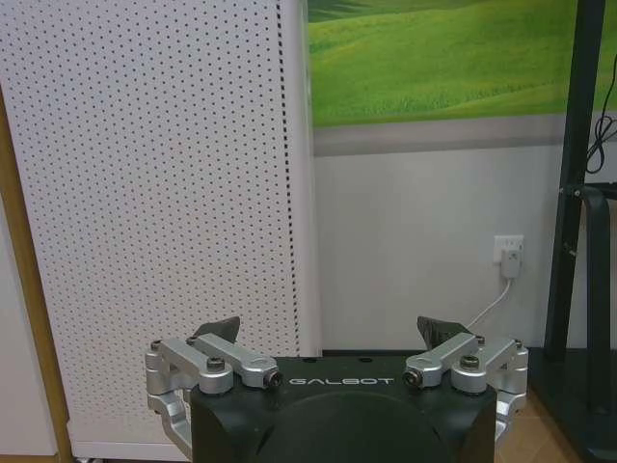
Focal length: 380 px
Prompt: Which is closer to the camera if you compare pixel 111,322 and pixel 400,77?
Response: Pixel 111,322.

Prompt: Tell me which of pixel 89,102 and pixel 326,170 is more distant from the lens.
Response: Pixel 326,170 is the farther one.

Prompt: Pixel 120,42 is how far from the camera, in cm?
Response: The depth is 63.6 cm.

Prompt: Please tell me the depth of pixel 545,19 as seen from the camera. Answer in cm.
Response: I'd estimate 97.8 cm.

Prompt: So is pixel 413,258 further from the camera than 60 cm, would you say? (yes/no)
Response: yes

